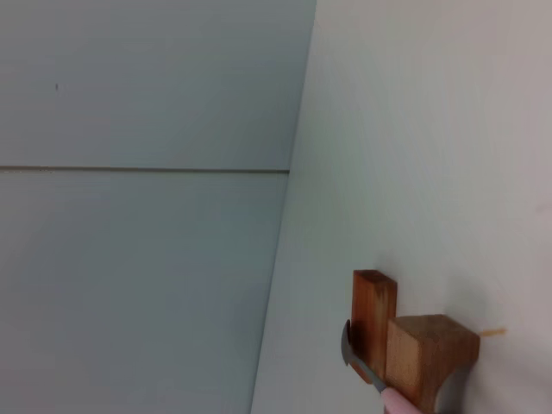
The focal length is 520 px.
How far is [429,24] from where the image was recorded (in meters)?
0.276

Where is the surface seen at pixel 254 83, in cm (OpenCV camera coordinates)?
(-2.6, -11.7, 49.0)

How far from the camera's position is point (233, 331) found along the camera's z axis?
0.631 meters

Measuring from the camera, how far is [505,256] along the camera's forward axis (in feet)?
0.701

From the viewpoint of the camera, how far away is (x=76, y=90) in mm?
456

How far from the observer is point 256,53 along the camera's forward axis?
477 mm

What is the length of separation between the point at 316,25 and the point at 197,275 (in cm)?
28.9

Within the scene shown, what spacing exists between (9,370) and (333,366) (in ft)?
1.302

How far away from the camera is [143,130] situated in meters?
0.485

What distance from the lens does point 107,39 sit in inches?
17.45

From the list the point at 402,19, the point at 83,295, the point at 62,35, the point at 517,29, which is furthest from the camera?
the point at 83,295

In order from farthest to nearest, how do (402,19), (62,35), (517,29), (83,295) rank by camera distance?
(83,295) → (62,35) → (402,19) → (517,29)

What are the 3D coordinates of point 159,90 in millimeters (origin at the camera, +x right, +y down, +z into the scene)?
(-110, -106, 471)

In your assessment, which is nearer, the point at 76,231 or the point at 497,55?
the point at 497,55

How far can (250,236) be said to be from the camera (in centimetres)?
56.9

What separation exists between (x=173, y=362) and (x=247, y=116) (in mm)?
324

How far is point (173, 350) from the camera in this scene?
62.9 cm

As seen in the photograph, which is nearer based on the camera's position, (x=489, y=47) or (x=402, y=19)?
(x=489, y=47)

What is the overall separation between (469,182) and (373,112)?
0.387ft

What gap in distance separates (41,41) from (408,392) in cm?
39.0

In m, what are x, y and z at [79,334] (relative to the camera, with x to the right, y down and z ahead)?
(-0.224, 0.140, 0.585)

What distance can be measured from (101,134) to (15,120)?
0.071 m
